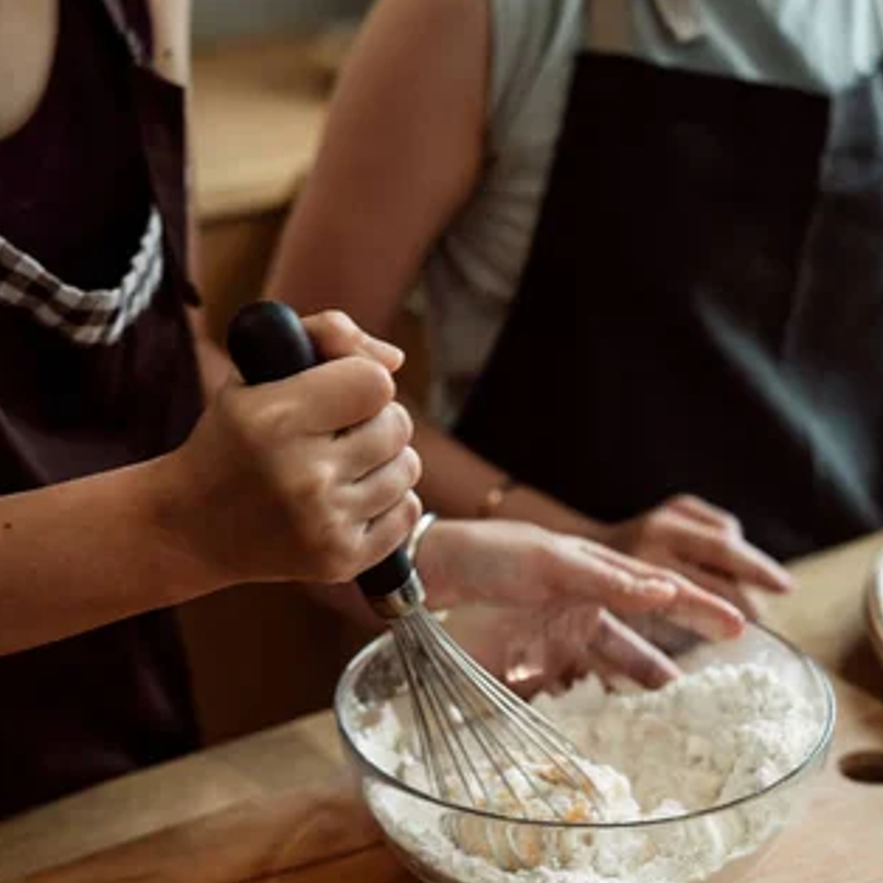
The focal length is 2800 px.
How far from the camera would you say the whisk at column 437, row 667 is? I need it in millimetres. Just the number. 1265
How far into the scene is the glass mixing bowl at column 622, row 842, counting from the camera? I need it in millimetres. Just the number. 1201
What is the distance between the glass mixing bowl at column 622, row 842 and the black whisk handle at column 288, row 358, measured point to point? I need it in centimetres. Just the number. 25.5
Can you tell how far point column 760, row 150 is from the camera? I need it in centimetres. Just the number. 165.3
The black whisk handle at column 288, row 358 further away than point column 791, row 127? no
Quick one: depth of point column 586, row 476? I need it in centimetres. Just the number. 170.7
